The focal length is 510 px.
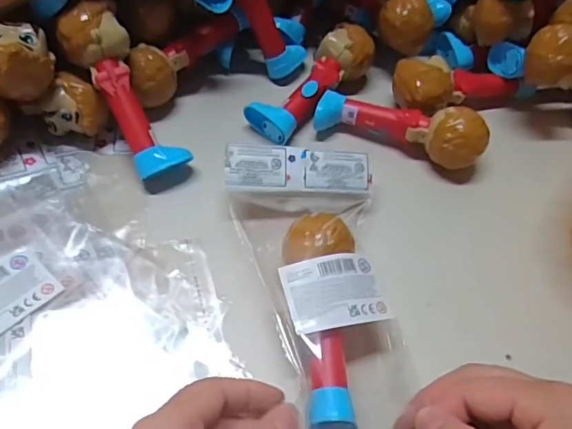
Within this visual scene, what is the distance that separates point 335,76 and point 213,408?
26.6cm

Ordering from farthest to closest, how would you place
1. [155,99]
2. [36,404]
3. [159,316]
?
[155,99] → [159,316] → [36,404]

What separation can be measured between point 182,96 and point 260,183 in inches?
4.98

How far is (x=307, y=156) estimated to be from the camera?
33.3 centimetres

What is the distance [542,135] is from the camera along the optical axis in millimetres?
415

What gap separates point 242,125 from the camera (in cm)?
38.7

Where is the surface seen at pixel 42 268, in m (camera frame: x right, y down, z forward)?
(-0.144, 0.032, 0.300)

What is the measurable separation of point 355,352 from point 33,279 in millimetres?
193

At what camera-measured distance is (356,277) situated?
0.28m

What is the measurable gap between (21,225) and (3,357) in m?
0.08

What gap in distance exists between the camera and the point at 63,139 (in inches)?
14.15

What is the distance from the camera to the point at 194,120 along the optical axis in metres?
0.39

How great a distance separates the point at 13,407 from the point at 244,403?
0.12 m

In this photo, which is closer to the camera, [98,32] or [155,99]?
[98,32]

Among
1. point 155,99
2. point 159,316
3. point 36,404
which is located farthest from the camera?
point 155,99

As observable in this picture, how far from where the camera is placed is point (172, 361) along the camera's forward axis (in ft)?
0.94

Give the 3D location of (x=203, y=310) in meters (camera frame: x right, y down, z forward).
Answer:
(-0.049, 0.058, 0.304)

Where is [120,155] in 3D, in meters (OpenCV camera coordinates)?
(-0.120, -0.042, 0.366)

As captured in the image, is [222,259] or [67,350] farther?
[222,259]

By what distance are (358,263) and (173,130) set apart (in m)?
0.18

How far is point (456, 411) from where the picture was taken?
0.804 ft

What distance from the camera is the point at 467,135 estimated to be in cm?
35.4

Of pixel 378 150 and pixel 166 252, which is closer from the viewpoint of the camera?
pixel 166 252
